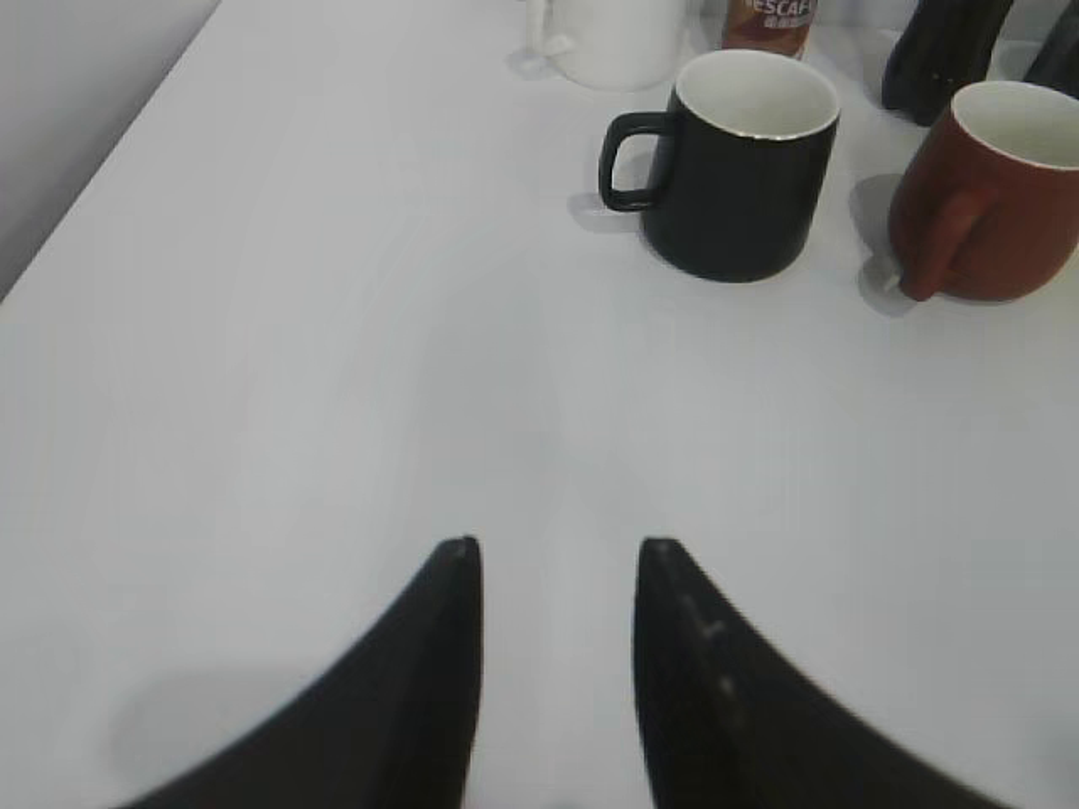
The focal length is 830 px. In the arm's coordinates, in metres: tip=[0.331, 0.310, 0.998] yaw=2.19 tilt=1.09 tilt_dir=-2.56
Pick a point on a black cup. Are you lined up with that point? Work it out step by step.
Black cup: pixel (742, 160)
Where the gripper would land if it went straight down: below the picture
Gap right in the picture ≈ 0.094 m
Gap up in the picture ≈ 0.262 m
Picture right, in the arm's axes = (cos(yaw), sin(yaw)) = (cos(2.19), sin(2.19)) = (-0.580, 0.814)
Picture up, in the arm's axes = (-sin(yaw), cos(yaw)) = (-0.814, -0.580)
Move = gap right · picture right + gap up · picture up = 0.094 · (-0.580, 0.814) + 0.262 · (-0.814, -0.580) = (-0.268, -0.075) m
New position = tip + move = (0.331, 0.310) + (-0.268, -0.075) = (0.063, 0.235) m
Distance to move = √((-0.268)² + (-0.075)²) = 0.278 m
Lined up (within 0.02 m)? 0.278 ≥ 0.02, so no
